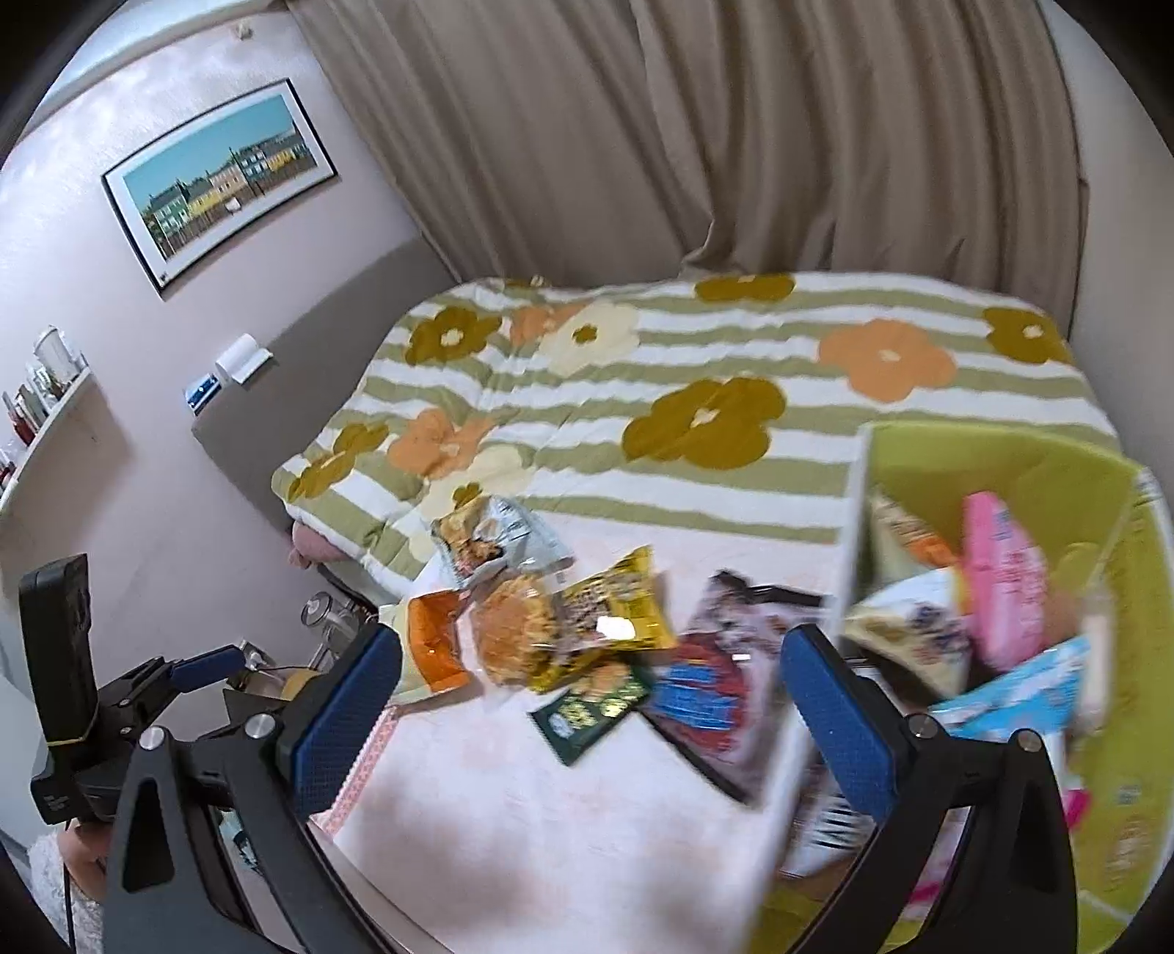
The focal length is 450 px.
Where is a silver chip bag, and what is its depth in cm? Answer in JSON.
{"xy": [491, 534], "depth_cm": 39.3}
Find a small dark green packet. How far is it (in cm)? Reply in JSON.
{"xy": [596, 700], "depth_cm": 30.0}
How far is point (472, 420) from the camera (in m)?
1.01
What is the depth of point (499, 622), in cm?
34.7
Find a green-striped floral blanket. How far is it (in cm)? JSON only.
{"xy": [706, 409], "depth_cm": 76.1}
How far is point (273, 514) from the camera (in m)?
1.09
